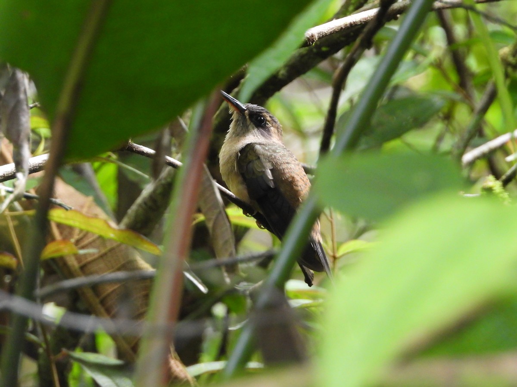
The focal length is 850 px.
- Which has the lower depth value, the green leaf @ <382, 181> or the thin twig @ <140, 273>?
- the green leaf
